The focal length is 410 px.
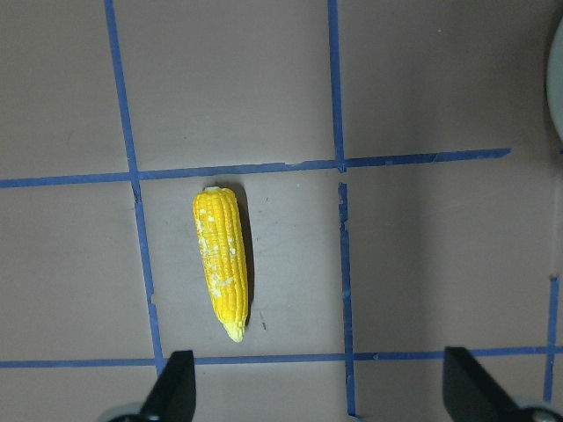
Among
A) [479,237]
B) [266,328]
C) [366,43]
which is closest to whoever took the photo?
[366,43]

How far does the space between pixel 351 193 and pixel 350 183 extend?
12 millimetres

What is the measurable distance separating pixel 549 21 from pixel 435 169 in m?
0.185

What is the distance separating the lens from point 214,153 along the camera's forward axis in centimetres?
46.3

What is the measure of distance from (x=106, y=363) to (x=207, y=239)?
24.1 cm

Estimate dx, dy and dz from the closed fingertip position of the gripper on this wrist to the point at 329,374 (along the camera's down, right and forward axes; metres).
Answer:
(0.146, 0.045, 0.350)

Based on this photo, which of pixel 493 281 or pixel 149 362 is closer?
pixel 493 281

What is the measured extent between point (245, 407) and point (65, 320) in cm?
25.6

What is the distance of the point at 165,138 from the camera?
1.516 ft

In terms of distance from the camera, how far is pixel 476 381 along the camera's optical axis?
11.9 cm

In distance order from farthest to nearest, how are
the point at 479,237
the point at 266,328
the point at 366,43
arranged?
the point at 266,328
the point at 479,237
the point at 366,43

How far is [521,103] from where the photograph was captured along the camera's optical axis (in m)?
0.432

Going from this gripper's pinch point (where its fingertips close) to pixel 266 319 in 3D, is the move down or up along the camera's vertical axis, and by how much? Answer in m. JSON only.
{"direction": "down", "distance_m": 0.074}

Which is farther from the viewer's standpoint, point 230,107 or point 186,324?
point 186,324

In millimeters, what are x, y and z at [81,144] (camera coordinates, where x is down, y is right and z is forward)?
(-78, -233, 469)

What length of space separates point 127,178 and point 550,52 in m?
0.478

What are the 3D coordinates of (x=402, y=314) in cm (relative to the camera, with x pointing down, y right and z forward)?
(12.2, 14.2, 48.8)

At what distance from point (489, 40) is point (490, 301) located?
0.290 m

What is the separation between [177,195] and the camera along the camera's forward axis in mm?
475

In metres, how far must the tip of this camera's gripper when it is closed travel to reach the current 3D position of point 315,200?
0.316

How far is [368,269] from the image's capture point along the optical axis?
48.0 centimetres

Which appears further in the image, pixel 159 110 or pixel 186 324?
pixel 186 324

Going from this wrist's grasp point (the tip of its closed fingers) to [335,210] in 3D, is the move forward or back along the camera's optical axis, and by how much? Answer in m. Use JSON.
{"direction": "forward", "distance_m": 0.307}

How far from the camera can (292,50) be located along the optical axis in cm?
43.5

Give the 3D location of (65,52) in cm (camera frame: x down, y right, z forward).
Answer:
(-17.7, -24.1, 44.9)

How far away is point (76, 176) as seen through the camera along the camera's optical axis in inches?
18.80

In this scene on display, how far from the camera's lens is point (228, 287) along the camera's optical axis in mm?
448
